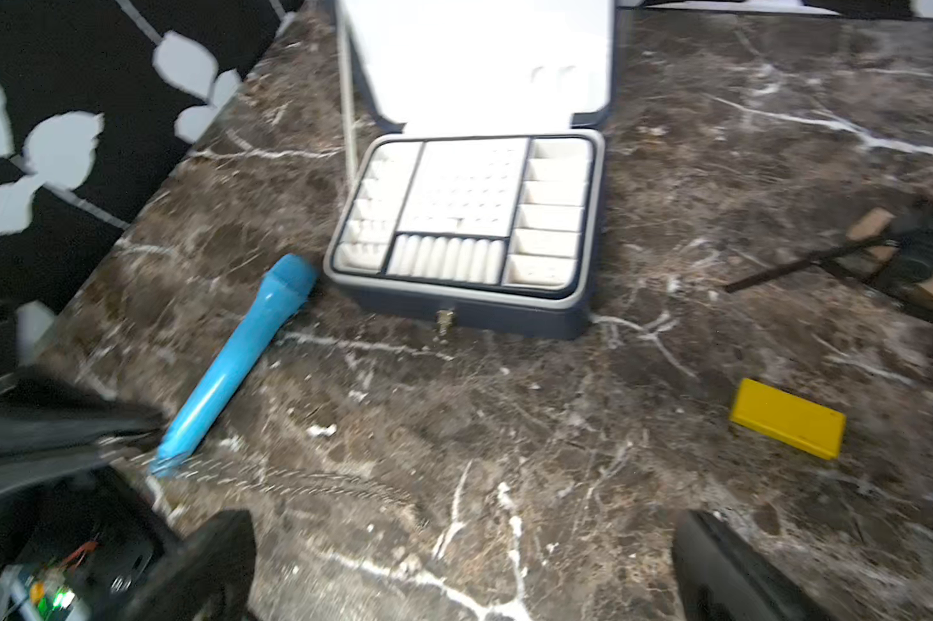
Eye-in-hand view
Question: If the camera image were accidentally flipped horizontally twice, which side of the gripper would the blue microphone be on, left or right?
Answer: left

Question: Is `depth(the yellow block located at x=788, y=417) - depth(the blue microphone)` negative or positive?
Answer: negative

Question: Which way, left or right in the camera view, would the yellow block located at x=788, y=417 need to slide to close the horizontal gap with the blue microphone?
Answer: left

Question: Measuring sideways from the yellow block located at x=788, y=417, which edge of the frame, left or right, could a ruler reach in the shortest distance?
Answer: right

